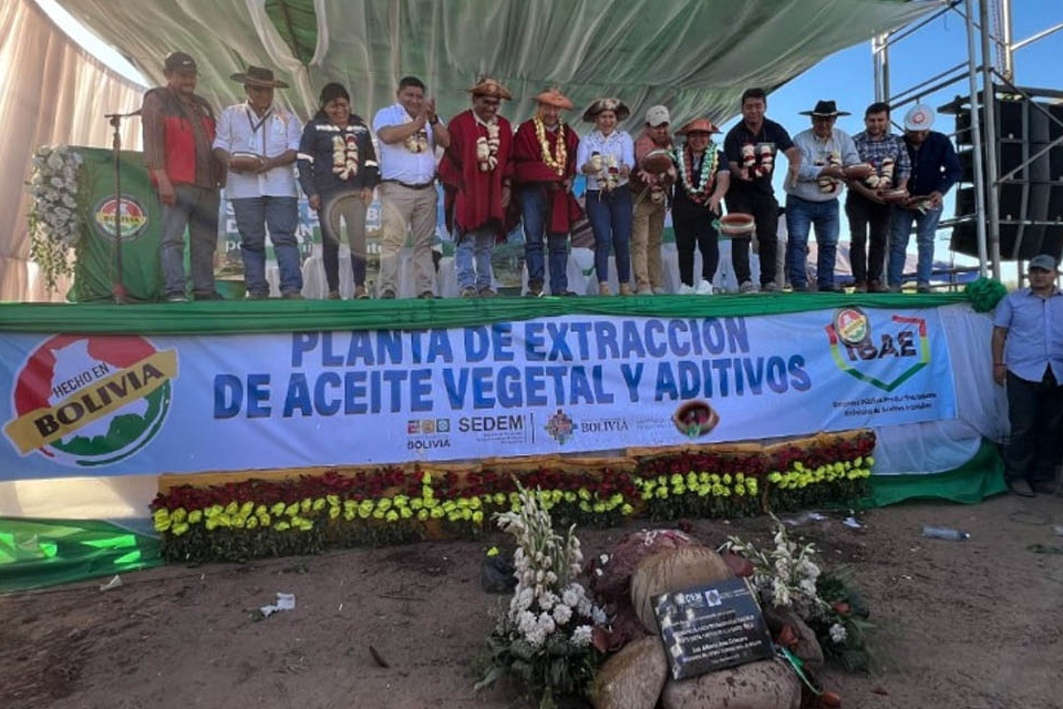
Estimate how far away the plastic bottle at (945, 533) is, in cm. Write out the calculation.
Edge pixels: (921, 530), (969, 536)
Physical size ≈ 34.8 cm
Apparent size = √((969 - 921)² + (536 - 530)²) = 48 px
Focal length ≈ 650 px
Depth = focal length × physical size / apparent size = 650 × 34.8 / 48 = 471.2 cm
